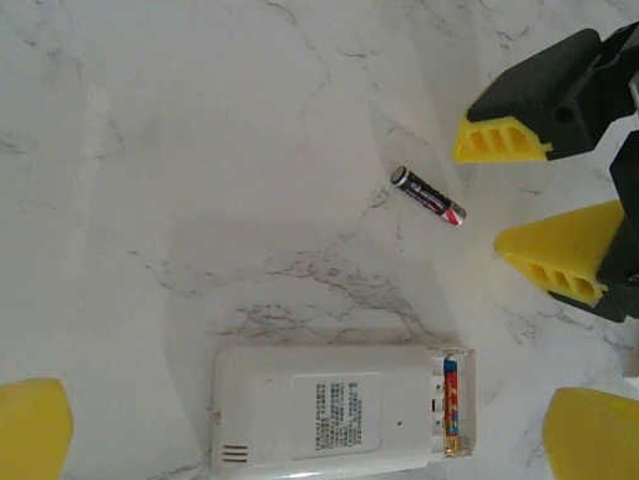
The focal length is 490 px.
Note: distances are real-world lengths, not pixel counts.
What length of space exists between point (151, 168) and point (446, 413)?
0.546 feet

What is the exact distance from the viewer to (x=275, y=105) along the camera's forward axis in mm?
218

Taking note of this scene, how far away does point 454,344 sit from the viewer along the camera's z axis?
246mm

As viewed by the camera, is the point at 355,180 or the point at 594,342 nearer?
the point at 355,180

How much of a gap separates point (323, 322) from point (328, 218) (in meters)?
0.047

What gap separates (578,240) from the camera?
0.723 feet

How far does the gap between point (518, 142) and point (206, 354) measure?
0.482ft

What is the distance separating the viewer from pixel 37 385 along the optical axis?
3.32 inches

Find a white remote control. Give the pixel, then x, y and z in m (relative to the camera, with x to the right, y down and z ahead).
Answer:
(331, 418), at (0.005, 0.071, 0.191)

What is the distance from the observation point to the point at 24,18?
17.6 cm

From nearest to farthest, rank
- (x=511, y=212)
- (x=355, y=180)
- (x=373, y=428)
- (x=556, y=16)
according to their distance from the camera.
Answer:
(x=373, y=428), (x=355, y=180), (x=511, y=212), (x=556, y=16)

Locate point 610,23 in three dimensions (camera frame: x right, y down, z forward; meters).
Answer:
(0.199, -0.148, 0.343)

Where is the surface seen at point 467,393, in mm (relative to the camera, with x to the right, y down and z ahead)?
(72, 75, 237)

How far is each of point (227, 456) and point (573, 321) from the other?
218mm

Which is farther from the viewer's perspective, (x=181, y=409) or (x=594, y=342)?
(x=594, y=342)

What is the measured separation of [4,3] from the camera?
0.174 metres

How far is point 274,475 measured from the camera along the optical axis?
7.02 inches

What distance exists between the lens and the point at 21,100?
17.2 cm
